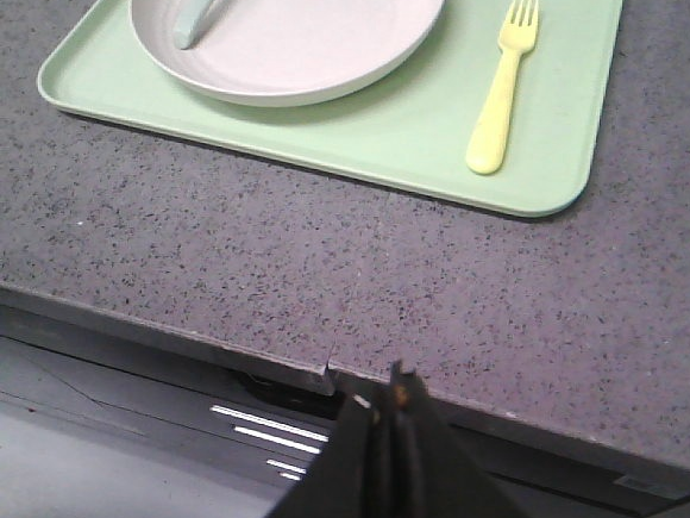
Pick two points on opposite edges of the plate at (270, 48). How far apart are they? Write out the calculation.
Physical size: about 18.0 cm
Edges: (145, 49), (414, 49)
Apparent size = 414 - 145 = 269 px
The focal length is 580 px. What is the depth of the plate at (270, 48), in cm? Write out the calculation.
Depth = focal length * physical size / apparent size = 580 * 18.0 / 269 = 38.8 cm
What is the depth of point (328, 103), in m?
0.397
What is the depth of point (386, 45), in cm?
41.9
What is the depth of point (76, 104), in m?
0.407
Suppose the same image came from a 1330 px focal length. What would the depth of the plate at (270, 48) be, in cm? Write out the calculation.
Depth = focal length * physical size / apparent size = 1330 * 18.0 / 269 = 89.0 cm
